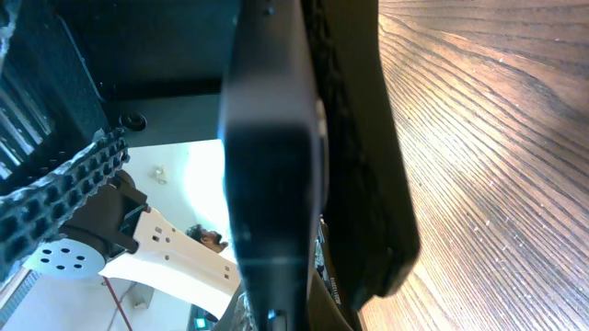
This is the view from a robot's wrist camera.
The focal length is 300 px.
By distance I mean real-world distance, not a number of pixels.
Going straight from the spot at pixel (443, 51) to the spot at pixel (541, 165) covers 0.10 m.
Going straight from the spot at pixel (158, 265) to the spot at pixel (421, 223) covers 0.25 m.
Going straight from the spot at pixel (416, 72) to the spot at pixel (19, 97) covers 0.23 m.
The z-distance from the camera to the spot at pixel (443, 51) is 0.19 m.
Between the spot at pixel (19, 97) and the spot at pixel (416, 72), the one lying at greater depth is the spot at pixel (416, 72).
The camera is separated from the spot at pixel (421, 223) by 0.23 m.
